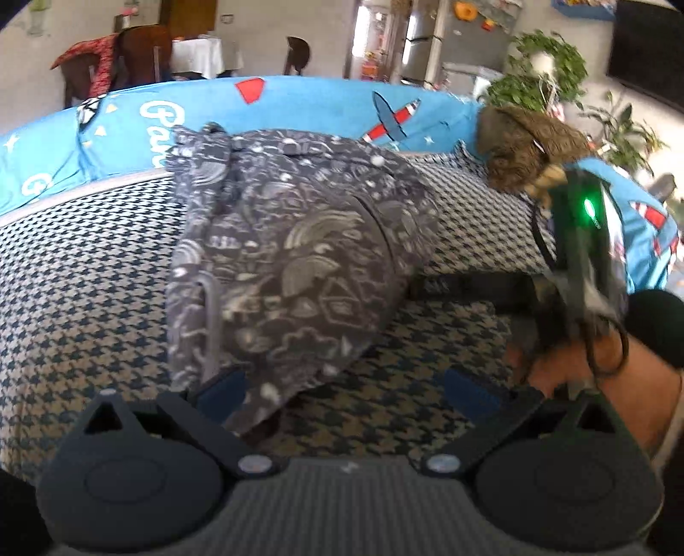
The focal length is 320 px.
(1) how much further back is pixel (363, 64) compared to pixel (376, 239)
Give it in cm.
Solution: Roughly 316.1 cm farther from the camera.
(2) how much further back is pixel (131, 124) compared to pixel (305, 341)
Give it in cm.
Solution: Roughly 23.4 cm farther from the camera.
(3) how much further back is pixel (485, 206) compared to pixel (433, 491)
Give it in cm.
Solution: Roughly 45.8 cm farther from the camera.
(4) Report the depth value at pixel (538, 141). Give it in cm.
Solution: Roughly 47.9 cm.
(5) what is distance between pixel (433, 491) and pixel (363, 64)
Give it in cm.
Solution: About 455.9 cm apart.
